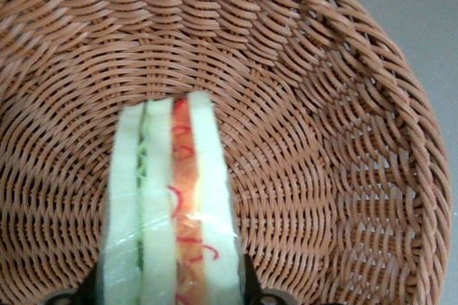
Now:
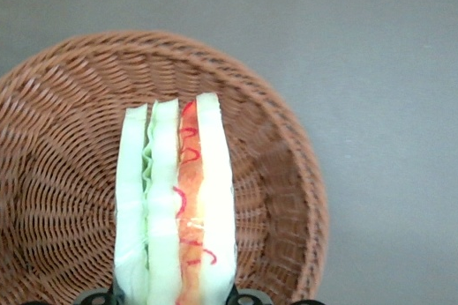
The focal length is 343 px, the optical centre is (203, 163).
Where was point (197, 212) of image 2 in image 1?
moved
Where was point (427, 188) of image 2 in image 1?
out of view
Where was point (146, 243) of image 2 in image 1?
moved
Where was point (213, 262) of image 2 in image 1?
moved
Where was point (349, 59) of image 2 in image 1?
out of view
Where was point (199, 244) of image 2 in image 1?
moved
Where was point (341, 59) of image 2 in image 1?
out of view
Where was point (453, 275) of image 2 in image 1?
out of view
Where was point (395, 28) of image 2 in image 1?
out of view
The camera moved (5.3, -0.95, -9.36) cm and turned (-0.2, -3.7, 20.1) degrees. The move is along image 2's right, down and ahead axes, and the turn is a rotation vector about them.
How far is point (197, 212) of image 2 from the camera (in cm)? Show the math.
Match in image 1: it moved, so can't triangulate
Estimated depth ≈ 13.1 cm
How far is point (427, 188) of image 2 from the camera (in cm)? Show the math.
Match in image 1: out of view, so can't triangulate
Estimated depth ≈ 31.7 cm
